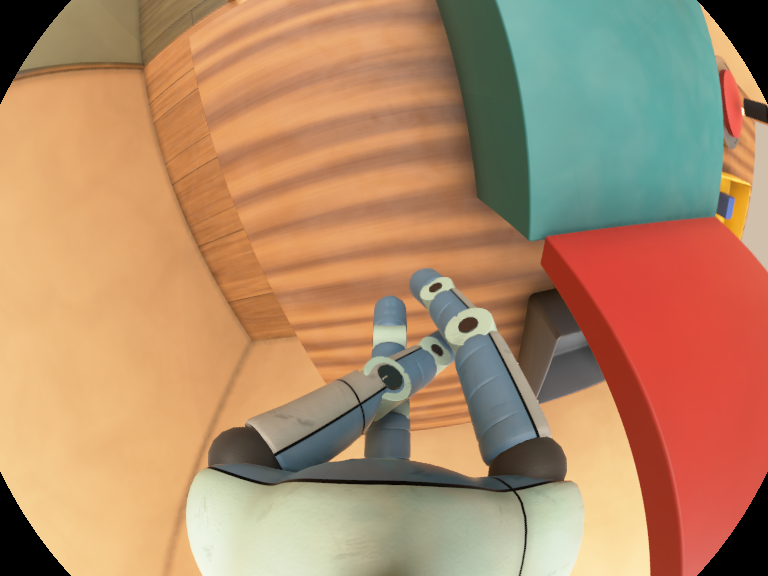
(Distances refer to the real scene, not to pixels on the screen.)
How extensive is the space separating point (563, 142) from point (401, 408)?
17.3cm

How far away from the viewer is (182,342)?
967 millimetres

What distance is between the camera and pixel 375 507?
0.020m

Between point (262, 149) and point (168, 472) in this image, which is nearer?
point (262, 149)

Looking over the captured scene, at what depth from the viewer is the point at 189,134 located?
830 millimetres

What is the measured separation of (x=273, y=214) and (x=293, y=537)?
0.965 ft

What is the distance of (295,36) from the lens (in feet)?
0.508

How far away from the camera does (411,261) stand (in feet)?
0.969

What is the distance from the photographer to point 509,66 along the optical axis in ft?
0.312

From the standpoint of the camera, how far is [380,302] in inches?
5.55

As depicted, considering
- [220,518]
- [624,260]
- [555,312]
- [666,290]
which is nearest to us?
[220,518]

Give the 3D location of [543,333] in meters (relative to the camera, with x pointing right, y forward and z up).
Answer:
(0.202, 0.278, -0.058)

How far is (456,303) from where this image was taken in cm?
9.6

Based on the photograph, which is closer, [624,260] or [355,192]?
[624,260]

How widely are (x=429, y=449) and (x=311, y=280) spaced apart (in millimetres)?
796

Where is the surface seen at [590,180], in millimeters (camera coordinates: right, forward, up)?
(139, 122, 72)

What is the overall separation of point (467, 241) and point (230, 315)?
1.535 metres

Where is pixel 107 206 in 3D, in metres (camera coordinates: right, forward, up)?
(-1.150, 0.574, 0.339)

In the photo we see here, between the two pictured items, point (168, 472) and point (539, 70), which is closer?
point (539, 70)

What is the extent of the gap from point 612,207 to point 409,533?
0.714 ft

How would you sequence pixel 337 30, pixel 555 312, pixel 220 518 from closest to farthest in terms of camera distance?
1. pixel 220 518
2. pixel 337 30
3. pixel 555 312

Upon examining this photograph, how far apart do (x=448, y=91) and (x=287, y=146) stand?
170 mm

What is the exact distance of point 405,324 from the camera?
133mm
